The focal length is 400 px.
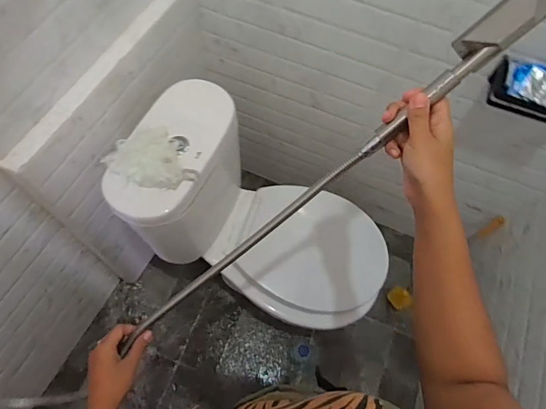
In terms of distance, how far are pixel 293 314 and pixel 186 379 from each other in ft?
1.822

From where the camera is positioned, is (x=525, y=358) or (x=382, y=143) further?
(x=525, y=358)

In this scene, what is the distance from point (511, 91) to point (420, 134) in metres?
0.496

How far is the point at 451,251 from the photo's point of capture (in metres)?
0.434

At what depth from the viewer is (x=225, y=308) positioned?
149.5 cm

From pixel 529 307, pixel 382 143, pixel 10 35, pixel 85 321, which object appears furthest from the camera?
pixel 85 321

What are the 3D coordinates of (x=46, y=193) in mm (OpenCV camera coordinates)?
(-466, -23, 818)

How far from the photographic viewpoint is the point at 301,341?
4.812 feet

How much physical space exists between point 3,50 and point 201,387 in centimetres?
118.3

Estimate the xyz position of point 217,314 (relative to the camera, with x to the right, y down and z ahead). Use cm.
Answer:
(-20.5, 40.2, 148.7)

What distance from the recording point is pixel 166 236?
1.004 meters

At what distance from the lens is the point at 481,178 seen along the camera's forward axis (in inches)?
48.42

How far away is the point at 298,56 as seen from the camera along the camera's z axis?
41.84 inches

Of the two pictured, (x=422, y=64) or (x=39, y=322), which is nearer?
(x=422, y=64)

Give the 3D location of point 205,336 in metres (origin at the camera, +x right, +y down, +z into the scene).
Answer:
(-0.246, 0.476, 1.462)

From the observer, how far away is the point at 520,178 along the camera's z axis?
1.135 meters

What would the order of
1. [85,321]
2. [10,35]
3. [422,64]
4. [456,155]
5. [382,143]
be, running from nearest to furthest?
1. [382,143]
2. [10,35]
3. [422,64]
4. [456,155]
5. [85,321]

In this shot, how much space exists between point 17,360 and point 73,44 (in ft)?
2.863

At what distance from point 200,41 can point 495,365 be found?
1010 millimetres

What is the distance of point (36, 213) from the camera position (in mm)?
901

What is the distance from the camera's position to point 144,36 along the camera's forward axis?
875mm

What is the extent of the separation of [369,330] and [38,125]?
122.6 centimetres

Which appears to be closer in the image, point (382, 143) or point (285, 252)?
point (382, 143)
